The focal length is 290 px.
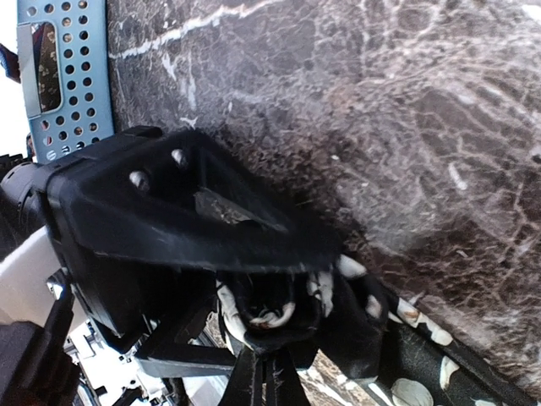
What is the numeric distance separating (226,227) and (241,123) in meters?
0.047

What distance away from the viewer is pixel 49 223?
0.084 m

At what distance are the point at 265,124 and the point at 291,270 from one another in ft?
0.167

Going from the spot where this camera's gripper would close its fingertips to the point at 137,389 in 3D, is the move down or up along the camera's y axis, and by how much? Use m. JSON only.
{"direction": "down", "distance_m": 0.613}

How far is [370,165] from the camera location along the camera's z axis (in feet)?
0.239

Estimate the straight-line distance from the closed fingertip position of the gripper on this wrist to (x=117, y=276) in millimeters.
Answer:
61

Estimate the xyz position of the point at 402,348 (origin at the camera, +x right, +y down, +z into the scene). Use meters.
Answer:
(0.044, 0.045, 0.076)

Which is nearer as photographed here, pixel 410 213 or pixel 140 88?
pixel 410 213

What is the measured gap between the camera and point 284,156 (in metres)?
0.097

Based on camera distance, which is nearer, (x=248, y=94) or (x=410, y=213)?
(x=410, y=213)

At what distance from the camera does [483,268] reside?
2.17 inches

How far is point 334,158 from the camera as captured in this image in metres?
0.081

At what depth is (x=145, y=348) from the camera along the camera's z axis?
0.111 m

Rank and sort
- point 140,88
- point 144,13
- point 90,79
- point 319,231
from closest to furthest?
point 319,231, point 144,13, point 140,88, point 90,79

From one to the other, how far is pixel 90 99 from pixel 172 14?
0.512 ft

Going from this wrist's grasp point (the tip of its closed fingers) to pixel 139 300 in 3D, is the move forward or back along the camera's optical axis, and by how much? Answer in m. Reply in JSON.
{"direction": "forward", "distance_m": 0.019}

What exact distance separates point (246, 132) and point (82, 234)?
0.068m

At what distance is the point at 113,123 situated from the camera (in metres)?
0.256

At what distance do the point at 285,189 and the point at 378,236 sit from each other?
0.122 feet

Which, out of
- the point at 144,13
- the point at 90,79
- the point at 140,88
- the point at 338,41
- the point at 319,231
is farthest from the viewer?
the point at 90,79

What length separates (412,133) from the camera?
0.061 meters

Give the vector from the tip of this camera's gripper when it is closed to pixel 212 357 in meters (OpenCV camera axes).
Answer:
(-0.021, 0.013, 0.015)

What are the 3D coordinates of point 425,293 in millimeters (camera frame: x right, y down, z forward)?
(46, 25, 70)

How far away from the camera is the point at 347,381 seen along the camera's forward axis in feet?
0.357

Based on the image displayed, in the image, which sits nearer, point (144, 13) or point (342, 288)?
point (342, 288)

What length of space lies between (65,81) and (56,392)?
0.241 meters

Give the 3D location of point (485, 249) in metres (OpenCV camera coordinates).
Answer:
(0.053, 0.011, 0.054)
